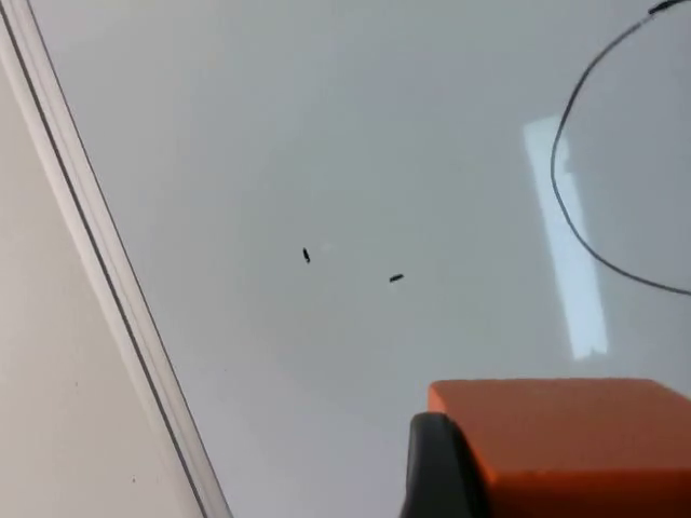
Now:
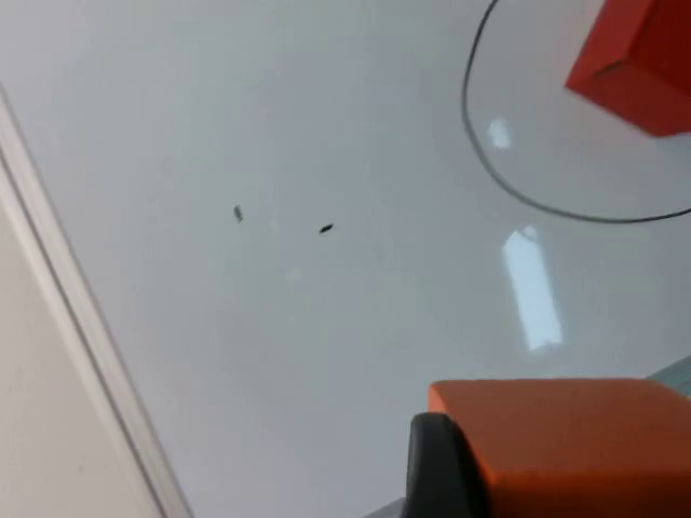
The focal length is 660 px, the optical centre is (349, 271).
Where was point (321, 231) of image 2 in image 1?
[389, 280]
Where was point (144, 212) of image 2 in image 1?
[209, 244]
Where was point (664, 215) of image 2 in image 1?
out of view
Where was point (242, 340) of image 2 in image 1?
[296, 382]
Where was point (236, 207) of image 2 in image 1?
[304, 249]
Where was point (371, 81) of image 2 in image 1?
[457, 126]
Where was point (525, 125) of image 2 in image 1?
[616, 185]
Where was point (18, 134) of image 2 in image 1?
[88, 154]
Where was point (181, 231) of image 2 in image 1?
[245, 266]
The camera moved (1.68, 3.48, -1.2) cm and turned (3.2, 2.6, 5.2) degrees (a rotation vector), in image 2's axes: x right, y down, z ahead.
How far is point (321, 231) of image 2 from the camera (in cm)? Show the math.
In image 1: (389, 280)
Lens distortion: small
With the camera's turn undone = (389, 280) rotated by (-3.2, -2.6, -5.2) degrees = (361, 315)
Shift in y = 315 - 231 = 84 px
Pixels from centre = 315 - 271 = 44 px
Depth = (focal length * move down - pixels from centre * move ahead) / shift = (660 * 3.48 - 44 * (-1.2)) / 84 = (2296.8 - (-52.8)) / 84 = 2349.6 / 84 = 28.0 cm
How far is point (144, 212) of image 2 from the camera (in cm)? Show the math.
In image 1: (209, 244)
Lens distortion: small
With the camera's turn undone = (209, 244) rotated by (-3.2, -2.6, -5.2) degrees = (177, 295)
Shift in y = 295 - 212 = 83 px
Pixels from centre = 295 - 271 = 24 px
Depth = (focal length * move down - pixels from centre * move ahead) / shift = (660 * 3.48 - 24 * (-1.2)) / 83 = (2296.8 - (-28.8)) / 83 = 2325.6 / 83 = 28.0 cm
